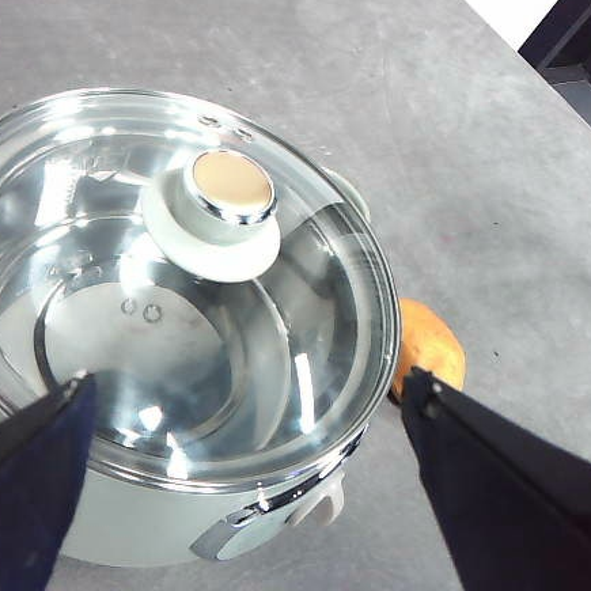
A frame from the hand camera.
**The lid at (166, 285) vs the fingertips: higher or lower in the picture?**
higher

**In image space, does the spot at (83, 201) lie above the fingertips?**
yes

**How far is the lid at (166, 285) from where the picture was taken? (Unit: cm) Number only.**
43.2

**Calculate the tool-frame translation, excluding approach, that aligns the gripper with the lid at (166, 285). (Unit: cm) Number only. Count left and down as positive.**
5.9, 9.3

